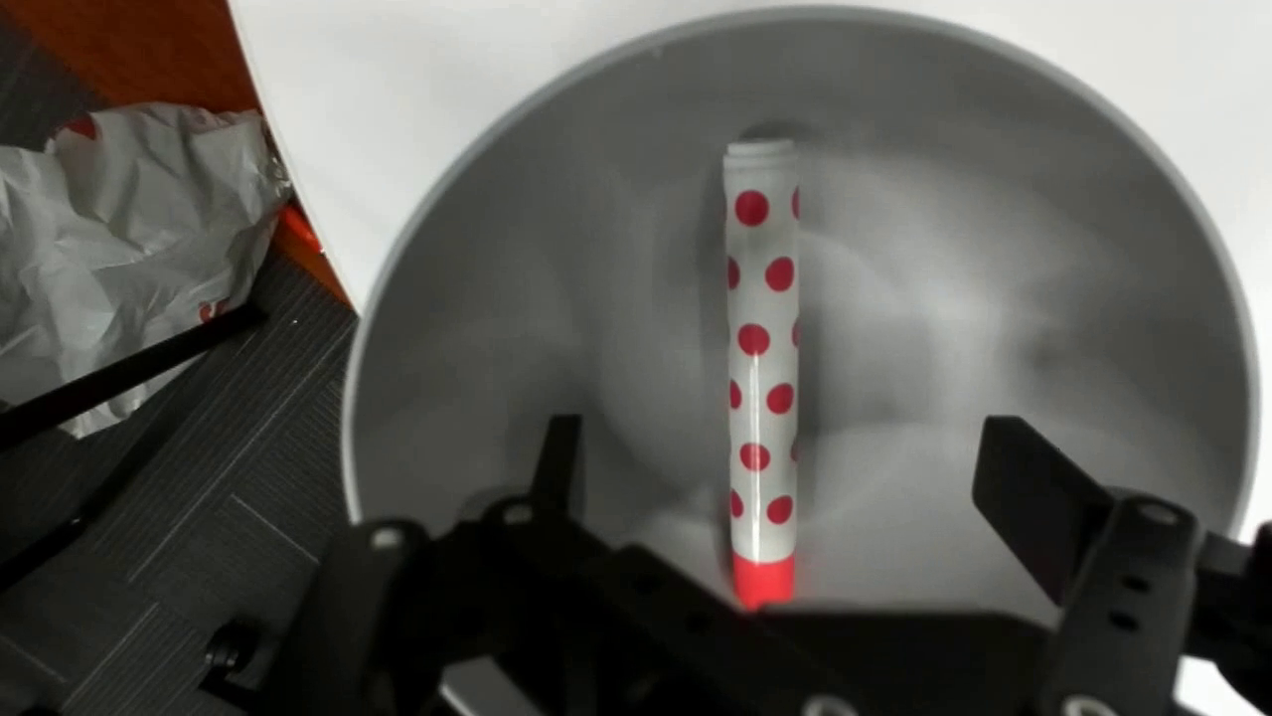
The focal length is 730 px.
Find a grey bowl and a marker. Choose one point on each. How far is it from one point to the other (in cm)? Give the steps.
Grey bowl: pixel (466, 298), depth ≈ 14.4 cm
Marker: pixel (761, 369), depth ≈ 18.1 cm
Difference across the image ≈ 6.6 cm
Depth difference = 18.1 - 14.4 = 3.7 cm
Total distance = √(difference across the image² + depth difference²) = √(6.6² + 3.7²) = 7.6 cm
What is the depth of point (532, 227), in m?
0.147
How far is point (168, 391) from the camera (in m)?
1.011
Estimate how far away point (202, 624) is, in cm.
113.8
